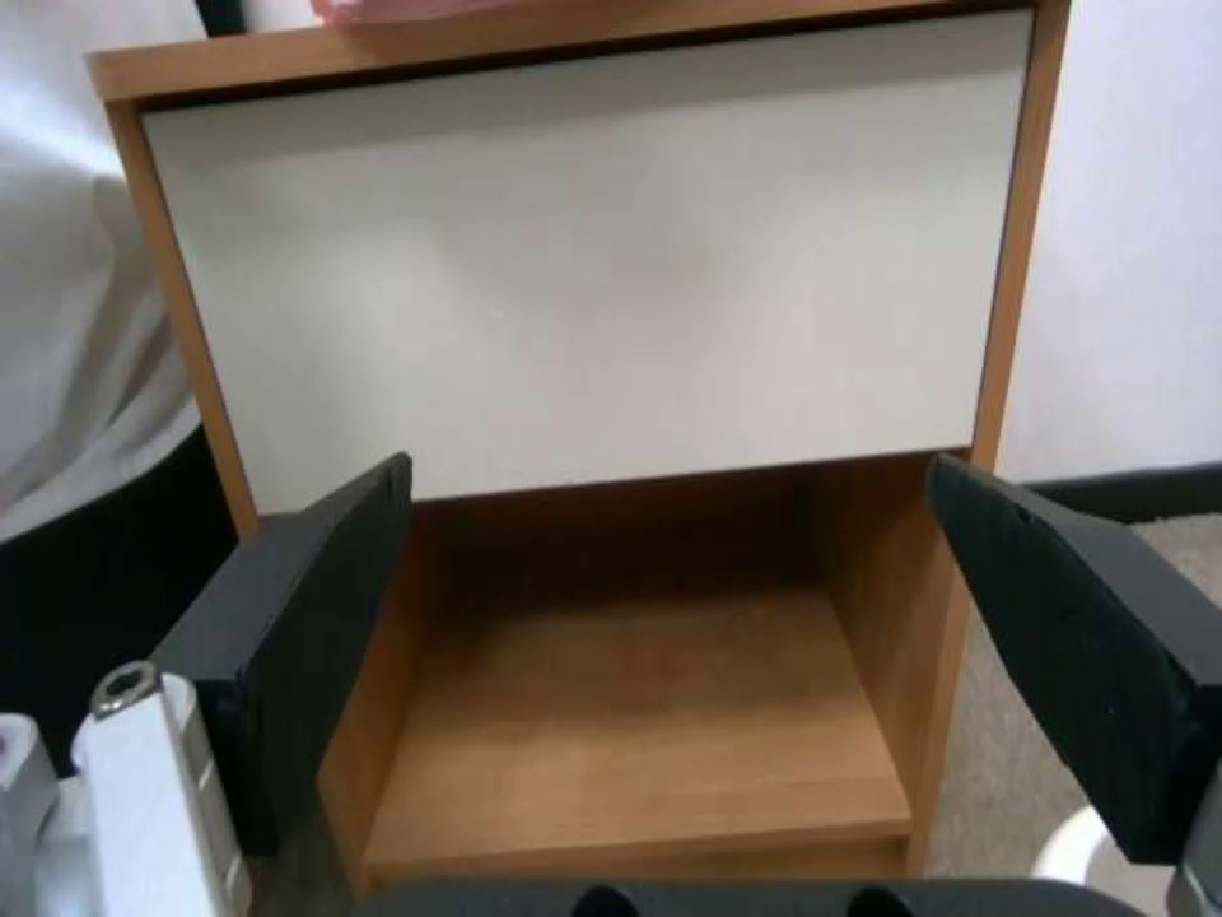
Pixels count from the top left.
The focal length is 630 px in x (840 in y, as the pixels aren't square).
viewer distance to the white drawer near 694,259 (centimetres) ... 27.0
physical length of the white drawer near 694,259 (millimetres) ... 356
